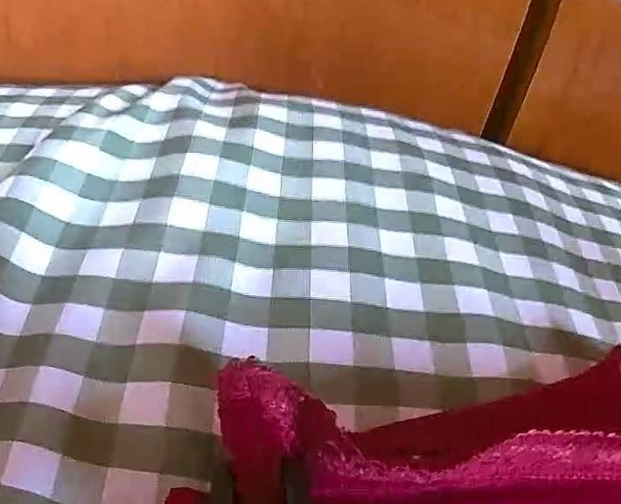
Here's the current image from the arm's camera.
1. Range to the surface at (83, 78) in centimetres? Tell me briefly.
The camera is 37.1 cm from the surface at (83, 78).
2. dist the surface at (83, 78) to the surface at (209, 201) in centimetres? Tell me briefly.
Straight line: 21.5 cm.
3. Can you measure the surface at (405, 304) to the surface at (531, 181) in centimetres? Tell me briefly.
I get 15.9 cm.
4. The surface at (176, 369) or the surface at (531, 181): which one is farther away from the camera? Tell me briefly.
The surface at (531, 181) is the farther one.
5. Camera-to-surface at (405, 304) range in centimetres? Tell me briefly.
Maybe 21.4 cm.
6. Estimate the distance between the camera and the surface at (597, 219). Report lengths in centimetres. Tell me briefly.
30.8 cm.
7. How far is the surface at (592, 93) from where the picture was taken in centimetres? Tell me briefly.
I'd say 38.3 cm.
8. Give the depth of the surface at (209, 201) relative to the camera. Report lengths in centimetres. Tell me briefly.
Roughly 23.7 cm from the viewpoint.
